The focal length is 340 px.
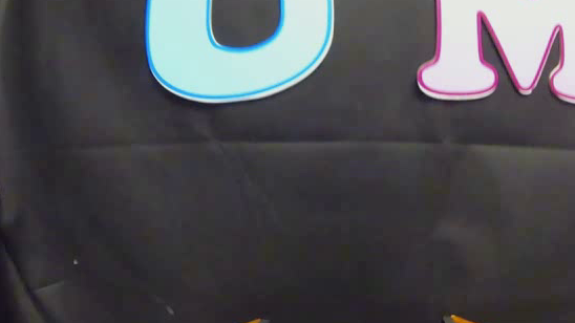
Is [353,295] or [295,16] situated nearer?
[295,16]

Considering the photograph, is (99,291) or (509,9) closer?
(509,9)

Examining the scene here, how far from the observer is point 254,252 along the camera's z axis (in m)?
0.506

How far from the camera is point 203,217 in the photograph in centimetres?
50.9

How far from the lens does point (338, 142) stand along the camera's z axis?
0.451m

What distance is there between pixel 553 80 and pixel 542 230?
0.892 feet

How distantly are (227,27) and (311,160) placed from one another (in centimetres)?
24.5

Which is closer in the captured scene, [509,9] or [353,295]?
[509,9]

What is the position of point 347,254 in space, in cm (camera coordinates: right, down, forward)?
(8.6, 15.7, 48.2)

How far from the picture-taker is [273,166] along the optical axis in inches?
18.62

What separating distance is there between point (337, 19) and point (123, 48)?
330 mm

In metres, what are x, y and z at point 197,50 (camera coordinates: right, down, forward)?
(-0.133, -0.178, 0.455)

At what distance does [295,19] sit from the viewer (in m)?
0.426

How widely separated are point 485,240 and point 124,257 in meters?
0.617

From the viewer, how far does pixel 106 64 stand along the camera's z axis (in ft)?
1.586

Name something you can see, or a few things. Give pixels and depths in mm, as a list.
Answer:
- black cloth wall (350, 212): 468 mm

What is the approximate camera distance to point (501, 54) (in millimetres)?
382

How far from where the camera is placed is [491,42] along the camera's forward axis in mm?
385
